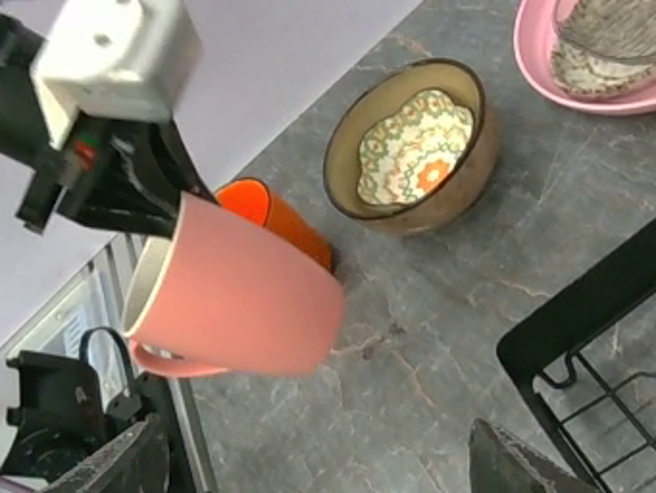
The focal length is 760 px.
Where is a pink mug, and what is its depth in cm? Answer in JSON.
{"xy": [226, 297], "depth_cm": 38.0}
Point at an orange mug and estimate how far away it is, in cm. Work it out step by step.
Position in the image: (243, 195)
Endpoints: (227, 185), (331, 248)
Apparent span = sqrt((331 - 227)**2 + (248 - 185)**2) = 122 px
Actual span ~ 9.5 cm
Distance from the camera = focal length * actual span / apparent span = 760 * 9.5 / 122 = 59.2 cm
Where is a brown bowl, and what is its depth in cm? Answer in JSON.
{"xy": [449, 76], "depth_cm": 52.8}
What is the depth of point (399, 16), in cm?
69.6
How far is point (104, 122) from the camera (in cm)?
31.2
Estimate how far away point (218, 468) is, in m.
0.589
